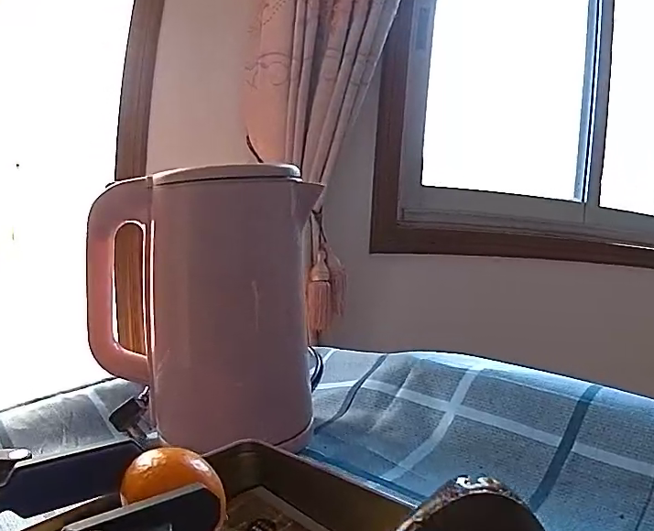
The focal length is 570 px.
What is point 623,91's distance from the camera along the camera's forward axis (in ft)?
4.804

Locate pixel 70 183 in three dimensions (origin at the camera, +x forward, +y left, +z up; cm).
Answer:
(113.9, 56.3, 20.9)

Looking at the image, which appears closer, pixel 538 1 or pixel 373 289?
pixel 373 289

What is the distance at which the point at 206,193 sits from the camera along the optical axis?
402 mm

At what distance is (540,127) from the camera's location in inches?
55.77

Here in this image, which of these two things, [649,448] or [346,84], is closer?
[649,448]

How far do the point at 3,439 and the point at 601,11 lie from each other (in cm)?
165.0

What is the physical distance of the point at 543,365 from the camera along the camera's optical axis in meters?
1.373

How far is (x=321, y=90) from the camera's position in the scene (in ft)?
3.508

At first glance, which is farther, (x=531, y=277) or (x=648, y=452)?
(x=531, y=277)

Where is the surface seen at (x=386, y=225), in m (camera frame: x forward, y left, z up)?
(1.243, -0.127, 0.088)

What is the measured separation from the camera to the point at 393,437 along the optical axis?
1.467 ft

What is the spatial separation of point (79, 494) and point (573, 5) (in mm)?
1655

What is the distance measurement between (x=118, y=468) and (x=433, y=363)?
0.366 meters

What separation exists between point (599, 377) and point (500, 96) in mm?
828

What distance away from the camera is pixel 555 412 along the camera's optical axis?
0.403 metres

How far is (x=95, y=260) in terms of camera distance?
44.5cm
